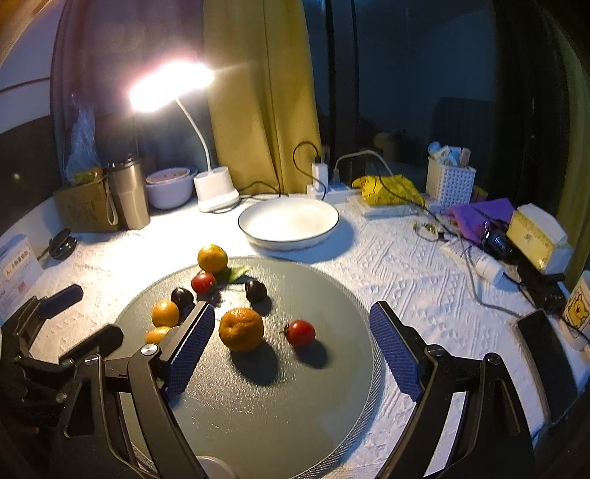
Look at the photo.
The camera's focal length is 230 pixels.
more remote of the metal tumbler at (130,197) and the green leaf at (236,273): The metal tumbler.
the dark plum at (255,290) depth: 10.0 inches.
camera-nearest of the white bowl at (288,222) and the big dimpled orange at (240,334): The big dimpled orange.
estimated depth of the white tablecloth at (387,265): 12.3 inches.
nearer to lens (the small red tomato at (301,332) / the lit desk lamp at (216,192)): The small red tomato.
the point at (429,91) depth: 18.4 inches.
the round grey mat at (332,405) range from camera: 6.0 inches.
